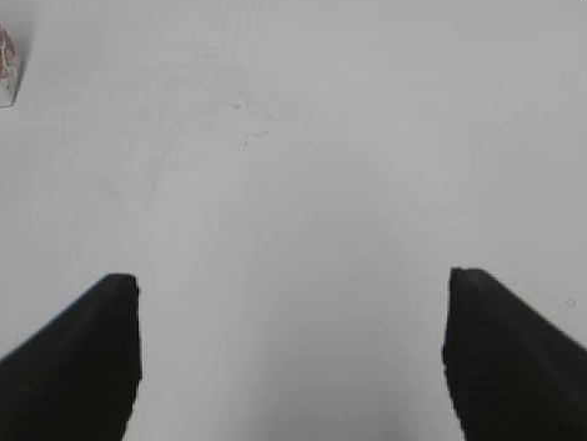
> Is the distance from the camera to the point at [394, 41] smaller than the distance from the camera to the point at [260, 437]?
no
> For the point at [392, 220] and the point at [372, 70], which is farther from the camera?
the point at [372, 70]
> What's the distance from my viewpoint to the point at [467, 40]?
approximately 20.0 inches
> What's the camera depth reading for the point at [133, 64]?
approximately 19.5 inches
> Distance from the point at [392, 220] to the point at [467, 40]?
approximately 7.8 inches
> What distance separates the point at [139, 126] from the camera?
approximately 18.0 inches
